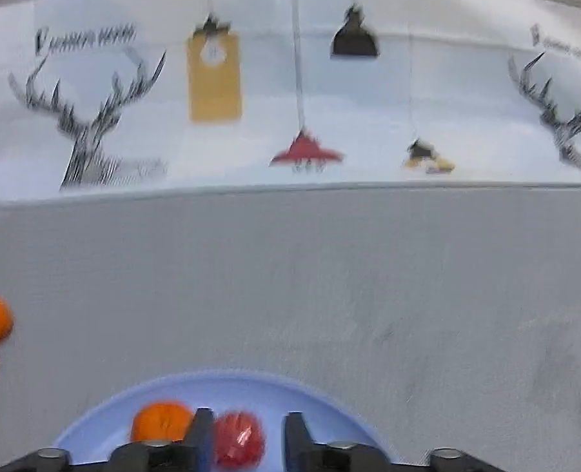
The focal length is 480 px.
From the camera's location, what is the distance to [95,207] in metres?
0.460

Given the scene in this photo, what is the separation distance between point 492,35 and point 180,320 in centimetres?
50.4

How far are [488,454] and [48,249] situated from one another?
39.1 centimetres

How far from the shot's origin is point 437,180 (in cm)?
50.5

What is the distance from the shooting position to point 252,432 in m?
0.231

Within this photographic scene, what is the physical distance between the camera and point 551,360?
302 mm

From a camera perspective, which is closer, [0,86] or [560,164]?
[0,86]

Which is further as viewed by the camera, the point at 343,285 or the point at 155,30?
the point at 155,30

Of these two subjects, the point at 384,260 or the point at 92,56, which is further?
the point at 92,56

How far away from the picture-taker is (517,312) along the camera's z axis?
343mm

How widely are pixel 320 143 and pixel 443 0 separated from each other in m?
0.242

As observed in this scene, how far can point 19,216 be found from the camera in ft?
1.459

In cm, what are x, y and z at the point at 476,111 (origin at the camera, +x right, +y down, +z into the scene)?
(23.7, -16.4, 57.2)

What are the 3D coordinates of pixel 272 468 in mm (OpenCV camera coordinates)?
(-8, 123, 236)

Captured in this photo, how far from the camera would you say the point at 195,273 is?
0.379m

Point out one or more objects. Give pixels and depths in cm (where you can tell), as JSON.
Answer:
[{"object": "red fruit", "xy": [239, 440], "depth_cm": 22.8}, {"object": "blue plate", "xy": [320, 393]}]

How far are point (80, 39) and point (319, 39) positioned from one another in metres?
0.285

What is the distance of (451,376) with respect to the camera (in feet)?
0.963
